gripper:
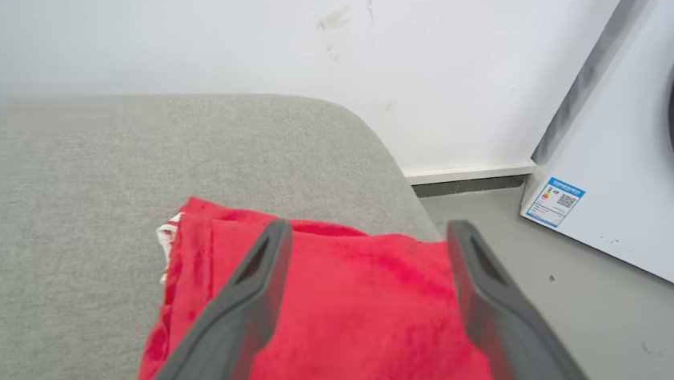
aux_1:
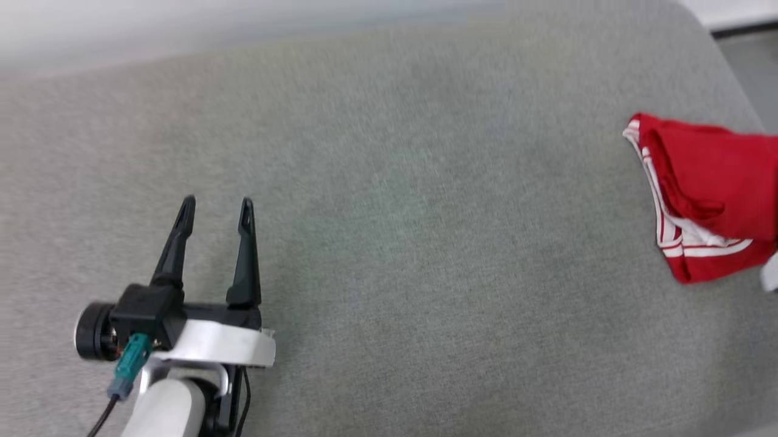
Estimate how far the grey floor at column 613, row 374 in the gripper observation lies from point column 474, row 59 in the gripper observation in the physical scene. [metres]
0.678 m
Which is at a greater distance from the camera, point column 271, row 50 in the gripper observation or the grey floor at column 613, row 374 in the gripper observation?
the grey floor at column 613, row 374 in the gripper observation
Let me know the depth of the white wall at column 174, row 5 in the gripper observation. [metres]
0.500 m
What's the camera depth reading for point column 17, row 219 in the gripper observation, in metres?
0.240 m
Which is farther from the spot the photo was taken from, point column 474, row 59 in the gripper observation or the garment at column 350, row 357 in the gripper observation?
point column 474, row 59 in the gripper observation
